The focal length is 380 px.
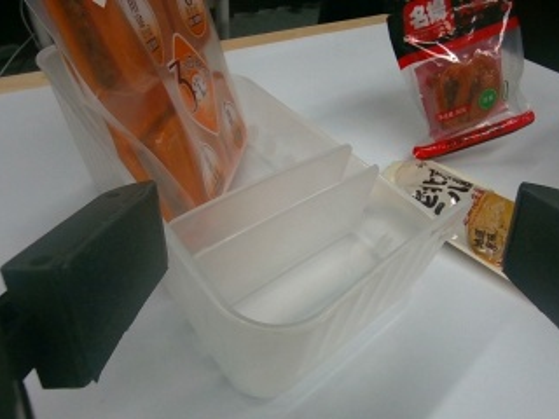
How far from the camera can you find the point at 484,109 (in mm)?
325

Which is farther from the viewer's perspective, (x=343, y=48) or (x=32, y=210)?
(x=343, y=48)

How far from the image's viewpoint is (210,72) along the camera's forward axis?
251 mm

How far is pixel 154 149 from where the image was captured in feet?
0.596

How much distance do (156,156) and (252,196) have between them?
5.3 cm

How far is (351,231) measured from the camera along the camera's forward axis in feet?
0.862

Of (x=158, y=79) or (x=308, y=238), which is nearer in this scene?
(x=158, y=79)

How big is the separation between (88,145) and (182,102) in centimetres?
6.6

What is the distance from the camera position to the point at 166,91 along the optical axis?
0.188 metres

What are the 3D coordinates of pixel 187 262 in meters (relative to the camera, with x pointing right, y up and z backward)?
(-0.031, -0.018, -0.133)

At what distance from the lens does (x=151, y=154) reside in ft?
0.560

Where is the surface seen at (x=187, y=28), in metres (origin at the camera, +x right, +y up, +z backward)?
(-0.053, 0.106, -0.227)

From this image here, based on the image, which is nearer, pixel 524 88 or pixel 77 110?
pixel 77 110

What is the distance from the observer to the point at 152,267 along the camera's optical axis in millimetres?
88

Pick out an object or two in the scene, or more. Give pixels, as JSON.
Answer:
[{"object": "clear plastic bin", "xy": [308, 288]}]

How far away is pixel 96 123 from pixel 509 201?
0.932ft

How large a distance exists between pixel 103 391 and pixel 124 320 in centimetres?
14.0

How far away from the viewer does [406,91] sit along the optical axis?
1.447 ft
